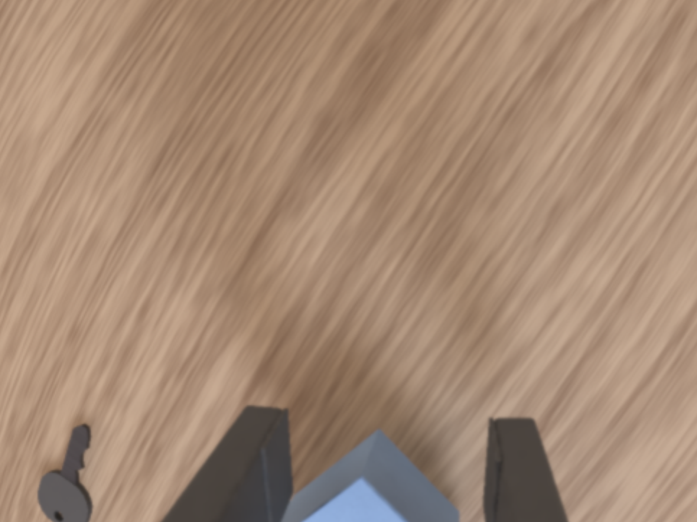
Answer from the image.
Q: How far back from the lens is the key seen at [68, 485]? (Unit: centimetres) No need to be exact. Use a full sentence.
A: From the viewpoint of this photo, the key seen at [68, 485] is 17 cm away.
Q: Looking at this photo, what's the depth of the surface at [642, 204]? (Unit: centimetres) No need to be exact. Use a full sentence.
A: In camera coordinates, the surface at [642, 204] has a depth of 14 cm.
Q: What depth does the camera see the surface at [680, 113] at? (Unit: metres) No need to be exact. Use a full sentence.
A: The distance from the camera to the surface at [680, 113] is 0.14 m.
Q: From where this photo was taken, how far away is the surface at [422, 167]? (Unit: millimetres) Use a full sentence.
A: The camera sees the surface at [422, 167] at a depth of 152 mm.
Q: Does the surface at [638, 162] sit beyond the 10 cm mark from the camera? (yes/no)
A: yes
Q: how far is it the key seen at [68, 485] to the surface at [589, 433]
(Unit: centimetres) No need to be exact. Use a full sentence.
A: The distance from the key seen at [68, 485] to the surface at [589, 433] is 16 cm.
